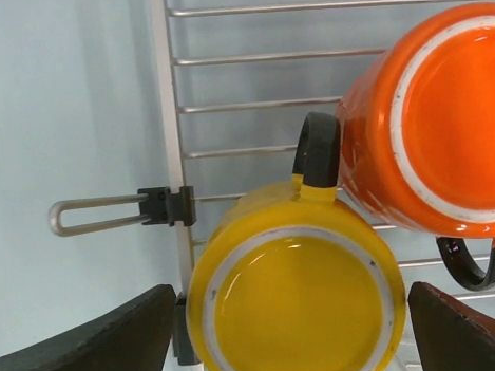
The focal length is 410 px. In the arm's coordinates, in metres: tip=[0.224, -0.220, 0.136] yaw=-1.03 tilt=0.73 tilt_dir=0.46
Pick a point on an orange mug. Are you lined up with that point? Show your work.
Orange mug: pixel (467, 124)
Spot straight below the gripper: (290, 293)
Gap right in the image ≈ 0.063 m
Gap up in the image ≈ 0.060 m
Image right, in the arm's axes = (cos(yaw), sin(yaw)) = (cos(-1.03), sin(-1.03)) = (0.515, -0.857)
Image up, in the arm's axes = (-sin(yaw), cos(yaw)) = (0.857, 0.515)
Move = gap right × image right + gap up × image up = 0.063 × (0.515, -0.857) + 0.060 × (0.857, 0.515) = (0.084, -0.023) m
New position = tip + move = (0.224, -0.220) + (0.084, -0.023) = (0.308, -0.243) m
Length of the move = √(0.084² + (-0.023)²) = 0.087 m
Lined up (within 0.02 m)? 0.087 ≥ 0.02, so no
